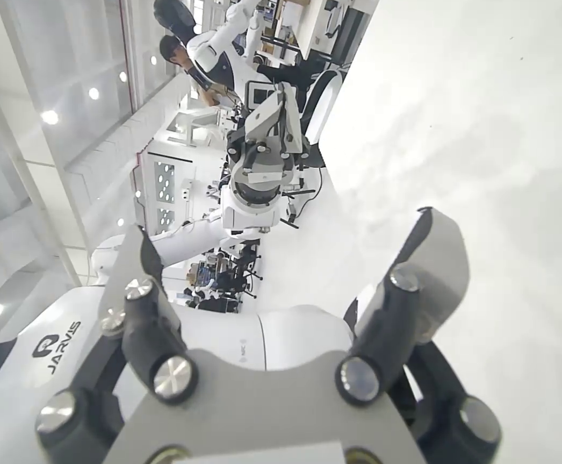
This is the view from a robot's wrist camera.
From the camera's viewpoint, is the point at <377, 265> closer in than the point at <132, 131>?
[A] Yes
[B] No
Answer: [A] Yes
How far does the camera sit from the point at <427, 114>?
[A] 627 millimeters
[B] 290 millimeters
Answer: [B] 290 millimeters
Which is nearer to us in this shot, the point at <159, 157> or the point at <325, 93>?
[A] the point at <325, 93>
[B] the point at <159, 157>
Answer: [A] the point at <325, 93>
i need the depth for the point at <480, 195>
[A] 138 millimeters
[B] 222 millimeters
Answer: [B] 222 millimeters
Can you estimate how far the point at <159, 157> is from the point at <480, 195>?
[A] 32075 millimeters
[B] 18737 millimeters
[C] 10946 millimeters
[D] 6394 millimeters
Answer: [D] 6394 millimeters
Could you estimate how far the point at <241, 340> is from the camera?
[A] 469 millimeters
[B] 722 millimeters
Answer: [A] 469 millimeters
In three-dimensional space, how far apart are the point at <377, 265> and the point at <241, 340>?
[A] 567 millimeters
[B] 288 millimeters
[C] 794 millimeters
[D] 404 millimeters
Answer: [B] 288 millimeters
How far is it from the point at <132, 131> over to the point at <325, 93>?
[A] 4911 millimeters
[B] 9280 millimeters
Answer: [A] 4911 millimeters
